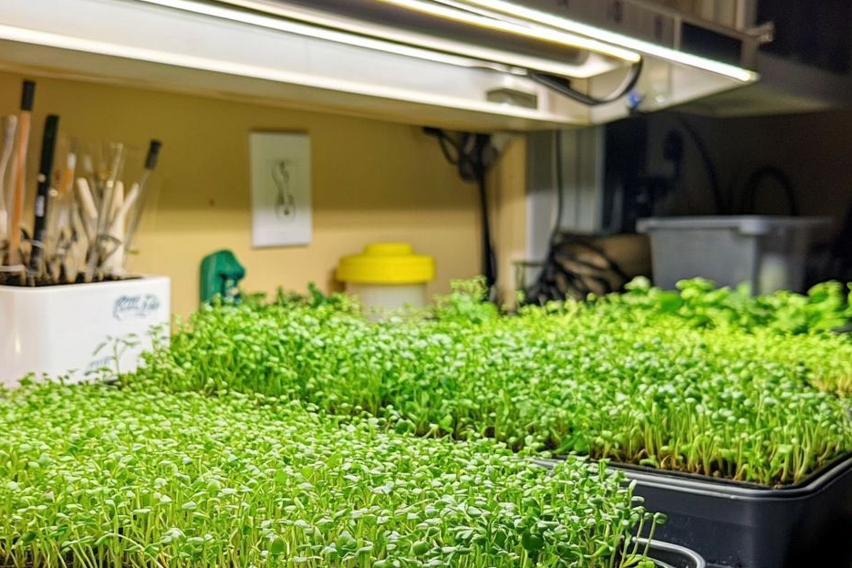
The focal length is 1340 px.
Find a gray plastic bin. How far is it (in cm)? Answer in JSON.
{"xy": [732, 249], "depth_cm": 161.6}
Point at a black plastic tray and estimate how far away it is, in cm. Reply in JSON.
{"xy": [758, 514], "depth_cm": 93.0}
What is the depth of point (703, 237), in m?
1.631
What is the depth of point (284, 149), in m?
1.491
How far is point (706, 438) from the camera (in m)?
0.984
